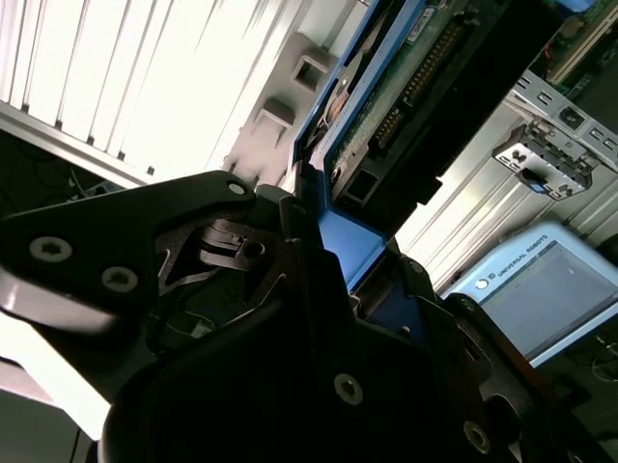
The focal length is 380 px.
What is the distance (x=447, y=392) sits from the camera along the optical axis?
0.079 meters

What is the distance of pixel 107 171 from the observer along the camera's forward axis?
49.4 centimetres

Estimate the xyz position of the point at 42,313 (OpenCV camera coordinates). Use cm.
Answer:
(-4.5, 1.5, 6.5)

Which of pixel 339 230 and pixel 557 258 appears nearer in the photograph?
pixel 339 230

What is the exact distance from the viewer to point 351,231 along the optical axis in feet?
0.422

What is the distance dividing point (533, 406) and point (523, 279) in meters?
0.500

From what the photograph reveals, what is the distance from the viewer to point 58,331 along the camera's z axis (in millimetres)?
66

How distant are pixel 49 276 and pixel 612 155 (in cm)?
36.5

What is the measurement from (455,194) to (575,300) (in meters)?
0.252

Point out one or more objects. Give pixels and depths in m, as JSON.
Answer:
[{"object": "disk", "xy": [426, 87], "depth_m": 0.116}]

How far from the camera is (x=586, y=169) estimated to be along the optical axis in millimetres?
347

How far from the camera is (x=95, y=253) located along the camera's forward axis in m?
0.071

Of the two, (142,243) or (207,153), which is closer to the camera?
(142,243)

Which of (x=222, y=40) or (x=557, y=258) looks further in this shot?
(x=557, y=258)

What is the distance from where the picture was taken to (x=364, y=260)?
13.3cm

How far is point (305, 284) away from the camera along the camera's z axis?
0.279ft

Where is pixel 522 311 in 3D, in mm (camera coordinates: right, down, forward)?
(318, 121, 561)

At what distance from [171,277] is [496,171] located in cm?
48.3
